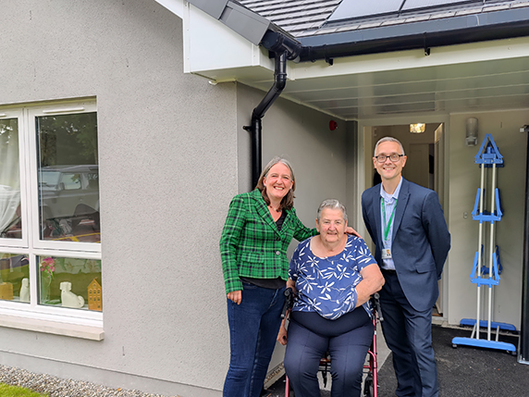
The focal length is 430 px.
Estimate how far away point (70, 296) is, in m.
4.223
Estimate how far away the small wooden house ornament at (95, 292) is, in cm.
409.4
